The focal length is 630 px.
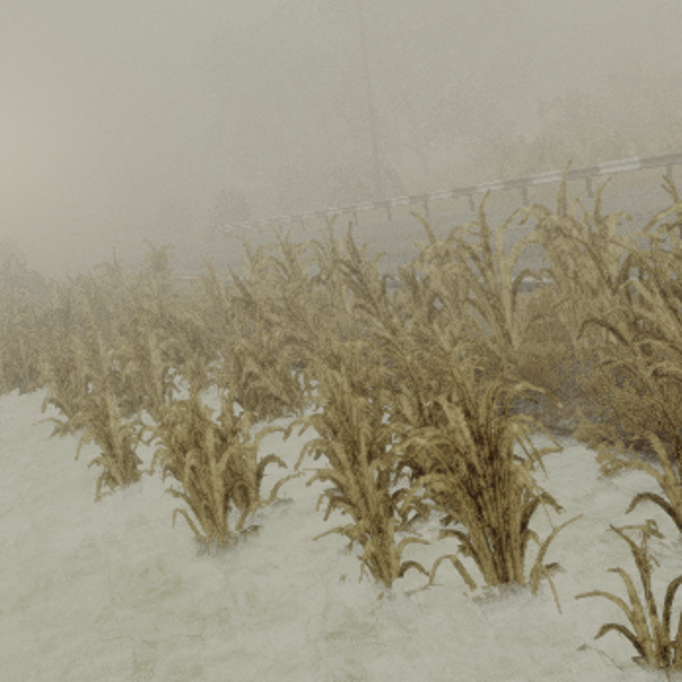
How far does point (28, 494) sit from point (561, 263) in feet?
25.0

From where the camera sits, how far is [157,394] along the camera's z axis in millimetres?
8797

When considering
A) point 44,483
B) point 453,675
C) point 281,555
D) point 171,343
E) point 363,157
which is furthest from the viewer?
point 363,157

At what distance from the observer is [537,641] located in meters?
4.64

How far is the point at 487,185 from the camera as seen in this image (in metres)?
20.2

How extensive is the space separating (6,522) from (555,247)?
753 cm

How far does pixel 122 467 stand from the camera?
6.64 m

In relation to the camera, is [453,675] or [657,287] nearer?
[453,675]

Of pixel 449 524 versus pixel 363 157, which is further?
pixel 363 157

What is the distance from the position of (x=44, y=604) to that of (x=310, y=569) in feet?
8.96

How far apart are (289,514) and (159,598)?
5.41ft

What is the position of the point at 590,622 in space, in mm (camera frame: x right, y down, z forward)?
(1662, 1942, 4753)

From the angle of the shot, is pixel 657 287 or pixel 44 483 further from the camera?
pixel 44 483

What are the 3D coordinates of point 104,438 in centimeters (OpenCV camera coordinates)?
(-269, 110, 675)

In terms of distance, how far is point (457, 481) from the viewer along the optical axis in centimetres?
414

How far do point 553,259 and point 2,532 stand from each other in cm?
738

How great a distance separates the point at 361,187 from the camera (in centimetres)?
3319

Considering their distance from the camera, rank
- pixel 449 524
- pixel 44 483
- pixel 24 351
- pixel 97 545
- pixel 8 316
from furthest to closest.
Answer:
pixel 8 316 > pixel 24 351 > pixel 44 483 > pixel 97 545 > pixel 449 524

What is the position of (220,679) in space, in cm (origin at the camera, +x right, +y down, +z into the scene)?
(-94, 254, 468)

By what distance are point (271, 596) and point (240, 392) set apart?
2.82 m

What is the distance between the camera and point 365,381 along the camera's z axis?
6.10m

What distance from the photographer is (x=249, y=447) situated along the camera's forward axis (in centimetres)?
536
